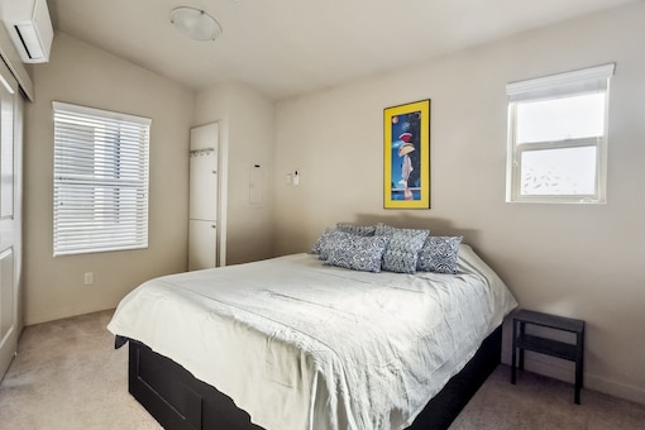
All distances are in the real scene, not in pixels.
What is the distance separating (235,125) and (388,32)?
1952 mm

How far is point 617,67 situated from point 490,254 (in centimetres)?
151

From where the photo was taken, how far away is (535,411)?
6.98ft

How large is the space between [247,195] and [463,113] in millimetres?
2434

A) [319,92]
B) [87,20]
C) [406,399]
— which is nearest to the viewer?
[406,399]

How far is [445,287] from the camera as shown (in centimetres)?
214

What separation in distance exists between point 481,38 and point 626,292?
2040 mm

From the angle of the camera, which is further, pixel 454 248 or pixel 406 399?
pixel 454 248

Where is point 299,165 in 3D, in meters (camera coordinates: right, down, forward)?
(-0.28, -0.61, 4.01)

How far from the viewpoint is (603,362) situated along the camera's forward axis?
2361mm

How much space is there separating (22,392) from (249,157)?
2761mm

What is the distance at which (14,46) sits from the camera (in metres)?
2.21

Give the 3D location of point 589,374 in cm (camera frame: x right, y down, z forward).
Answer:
(181, 108, 241)

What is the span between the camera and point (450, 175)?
2.92 meters

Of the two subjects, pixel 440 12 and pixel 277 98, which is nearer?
pixel 440 12

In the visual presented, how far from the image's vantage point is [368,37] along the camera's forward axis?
2.75 meters

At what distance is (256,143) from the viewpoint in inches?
159

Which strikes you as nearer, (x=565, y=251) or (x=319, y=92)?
(x=565, y=251)

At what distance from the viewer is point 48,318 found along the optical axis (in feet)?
10.7

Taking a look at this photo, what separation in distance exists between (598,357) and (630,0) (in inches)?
91.0

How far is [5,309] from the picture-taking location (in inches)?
92.5

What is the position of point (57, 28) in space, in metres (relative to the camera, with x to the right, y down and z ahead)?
(-2.54, -1.79, 3.08)

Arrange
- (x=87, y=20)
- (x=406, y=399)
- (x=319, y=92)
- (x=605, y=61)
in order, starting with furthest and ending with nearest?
1. (x=319, y=92)
2. (x=87, y=20)
3. (x=605, y=61)
4. (x=406, y=399)
